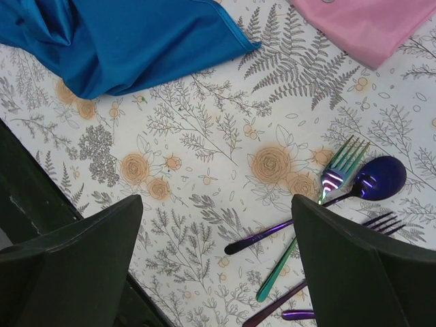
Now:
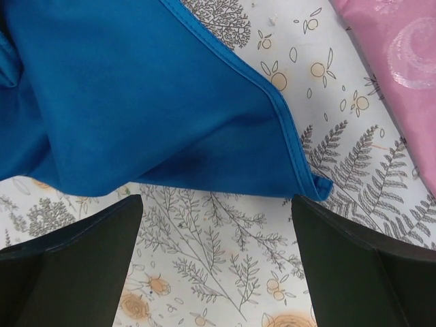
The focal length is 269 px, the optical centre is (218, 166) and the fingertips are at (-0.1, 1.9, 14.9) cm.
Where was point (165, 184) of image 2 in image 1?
[165, 81]
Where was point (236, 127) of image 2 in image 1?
[199, 29]
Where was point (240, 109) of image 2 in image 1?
[197, 14]
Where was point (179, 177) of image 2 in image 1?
[172, 71]
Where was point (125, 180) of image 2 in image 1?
[139, 70]
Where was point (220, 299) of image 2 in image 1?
[216, 155]
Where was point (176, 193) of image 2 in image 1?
[173, 88]
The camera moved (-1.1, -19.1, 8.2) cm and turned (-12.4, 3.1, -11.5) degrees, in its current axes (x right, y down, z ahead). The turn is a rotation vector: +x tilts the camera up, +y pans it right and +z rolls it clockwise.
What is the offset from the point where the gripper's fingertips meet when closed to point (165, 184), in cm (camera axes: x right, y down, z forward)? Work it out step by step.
Match in image 1: (165, 81)
Lens distortion: small
Without the rotation = (165, 81) rotated by (12.4, -3.1, 11.5) degrees = (170, -2)
Shift in y = -2 - 184 = -186 px
Pixels from centre = -2 - 166 = -168 px
Depth = (focal length * move down - pixels from centre * move ahead) / shift = (269 * (-19.1) - (-168) * 8.2) / (-186) = (-5137.9 - (-1377.6)) / (-186) = -3760.3 / (-186) = 20.2 cm
Right of the camera = (x - centre x) * depth / focal length = (165 - 218) * 20.2 / 269 = -4.0 cm
Down from the camera = (y - centre y) * depth / focal length = (184 - 166) * 20.2 / 269 = 1.4 cm
Offset = (right, down, depth) - fingertips = (-4.0, 1.4, 20.2) - (-0.1, 1.9, 14.9) = (-3.9, -0.5, 5.3) cm
Would closing now pinch that exact spot? no
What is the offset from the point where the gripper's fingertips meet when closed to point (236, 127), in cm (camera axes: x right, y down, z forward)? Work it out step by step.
Match in image 1: (199, 29)
Lens distortion: small
Without the rotation = (199, 29) rotated by (12.4, -3.1, 11.5) degrees = (219, -58)
Shift in y = -58 - 127 = -185 px
Pixels from centre = -58 - 166 = -224 px
Depth = (focal length * move down - pixels from centre * move ahead) / shift = (269 * (-19.1) - (-224) * 8.2) / (-185) = (-5137.9 - (-1836.8)) / (-185) = -3301.1 / (-185) = 17.8 cm
Right of the camera = (x - centre x) * depth / focal length = (236 - 218) * 17.8 / 269 = 1.2 cm
Down from the camera = (y - centre y) * depth / focal length = (127 - 166) * 17.8 / 269 = -2.6 cm
Offset = (right, down, depth) - fingertips = (1.2, -2.6, 17.8) - (-0.1, 1.9, 14.9) = (1.3, -4.5, 2.9) cm
Would closing now pinch that exact spot? no
